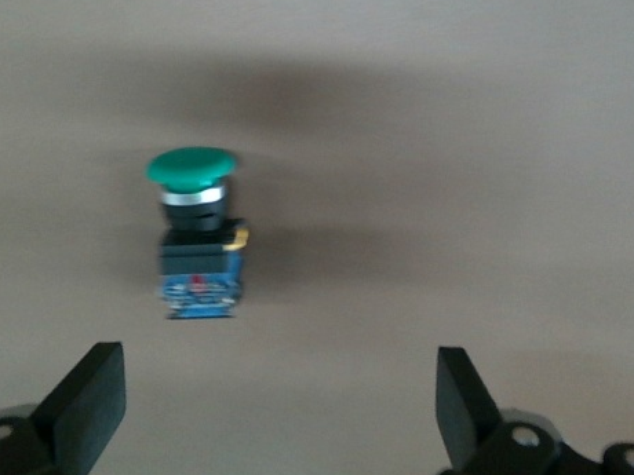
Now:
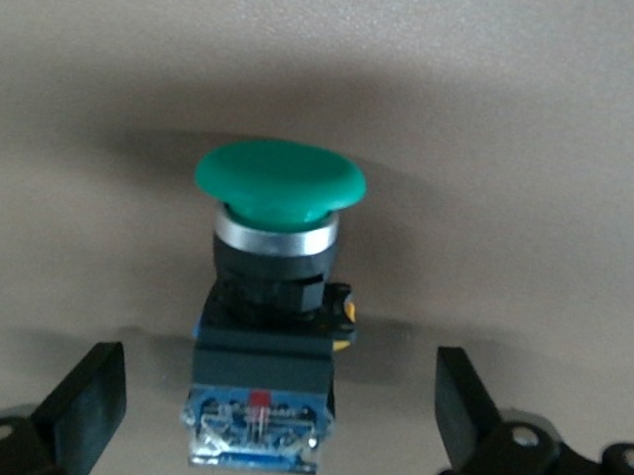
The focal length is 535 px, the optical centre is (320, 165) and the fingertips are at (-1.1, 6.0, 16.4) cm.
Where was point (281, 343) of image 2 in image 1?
[202, 249]
